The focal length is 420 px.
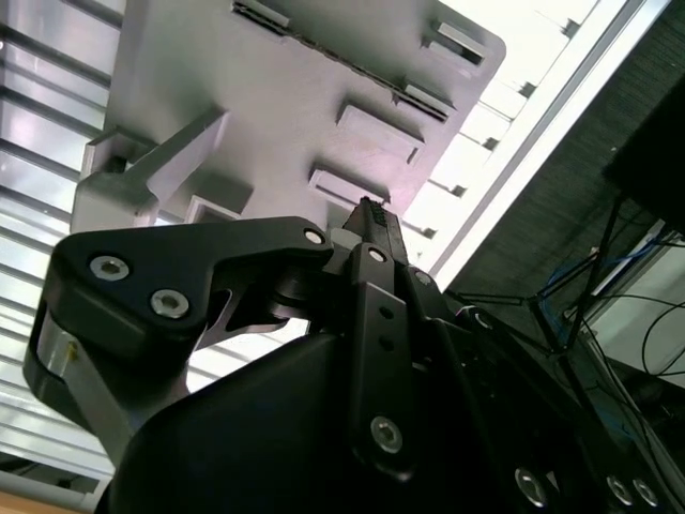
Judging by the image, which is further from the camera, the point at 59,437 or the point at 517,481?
the point at 59,437

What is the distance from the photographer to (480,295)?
51.32 inches

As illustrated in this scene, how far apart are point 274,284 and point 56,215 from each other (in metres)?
0.31

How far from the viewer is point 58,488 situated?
86.8cm

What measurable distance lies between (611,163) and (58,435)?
1.31 meters

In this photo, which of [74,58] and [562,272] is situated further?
[562,272]

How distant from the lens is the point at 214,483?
0.05 meters

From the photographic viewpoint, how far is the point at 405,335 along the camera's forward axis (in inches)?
3.61

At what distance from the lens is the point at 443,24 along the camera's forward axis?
228mm

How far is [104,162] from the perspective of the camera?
27.7cm

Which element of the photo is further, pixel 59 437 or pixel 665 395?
pixel 665 395

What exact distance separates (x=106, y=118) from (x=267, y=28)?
0.440 ft

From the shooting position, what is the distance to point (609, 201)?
1.18 m

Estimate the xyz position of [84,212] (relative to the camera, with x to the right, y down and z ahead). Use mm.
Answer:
(-101, -17, 166)

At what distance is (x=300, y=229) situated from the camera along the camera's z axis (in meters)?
0.12

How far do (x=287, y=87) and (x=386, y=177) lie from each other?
3.52 inches

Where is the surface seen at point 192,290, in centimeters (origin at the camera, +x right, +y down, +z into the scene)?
(-2.8, 0.7, 8.0)

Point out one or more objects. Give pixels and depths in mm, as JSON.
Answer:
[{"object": "tray", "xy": [269, 119], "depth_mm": 280}, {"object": "ram", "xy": [322, 56], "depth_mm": 259}]
